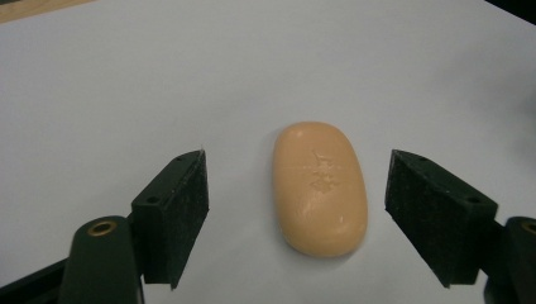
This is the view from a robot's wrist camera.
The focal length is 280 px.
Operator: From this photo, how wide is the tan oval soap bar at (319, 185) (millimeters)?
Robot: 54 millimeters.
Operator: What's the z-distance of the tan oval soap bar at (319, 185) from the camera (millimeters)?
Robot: 161 millimeters.
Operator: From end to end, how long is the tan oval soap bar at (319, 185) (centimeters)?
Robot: 9 centimeters.
